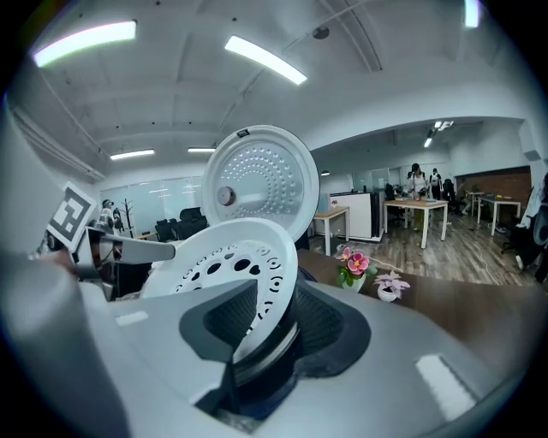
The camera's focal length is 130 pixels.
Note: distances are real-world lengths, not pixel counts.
<question>how far away is point (296, 154) from point (327, 113)
A rough figure will do.</question>
<answer>3.1 metres</answer>
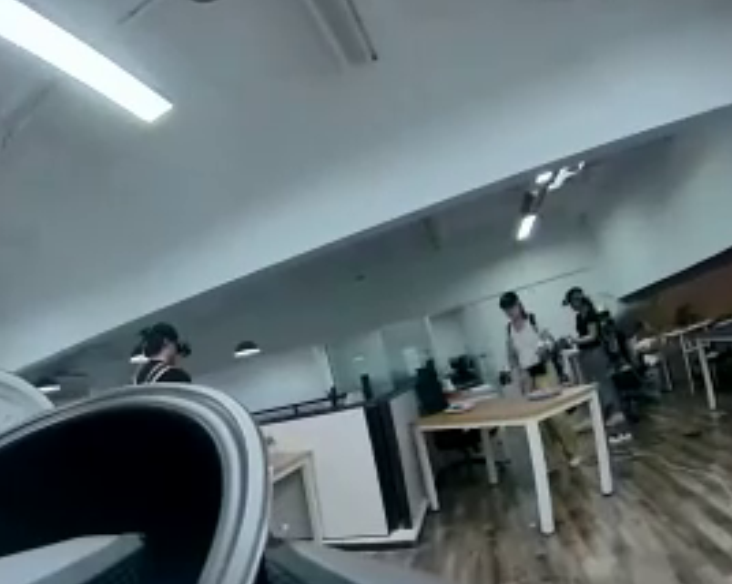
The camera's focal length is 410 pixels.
<question>how far away is point (334, 69) from point (91, 230)
A rough figure will do.</question>
<answer>2.7 metres</answer>
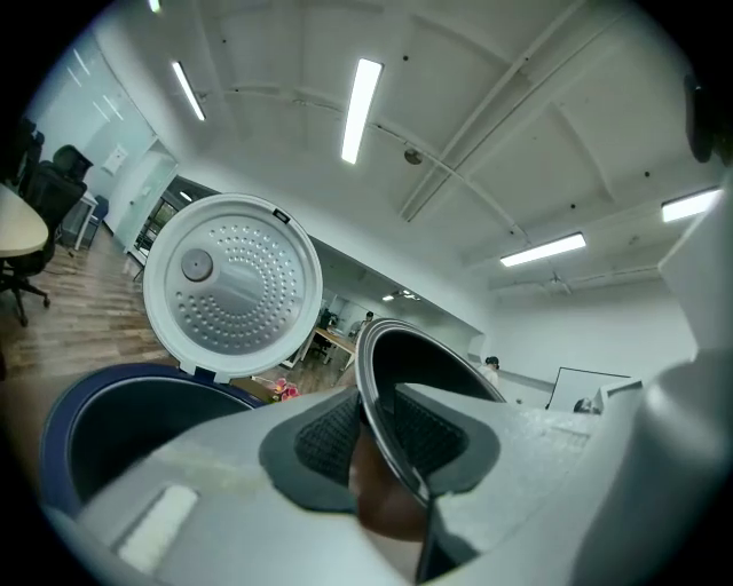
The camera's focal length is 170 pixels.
<question>how far away is point (355, 255) from point (262, 238)
A rough figure will do.</question>
<answer>2.7 metres</answer>
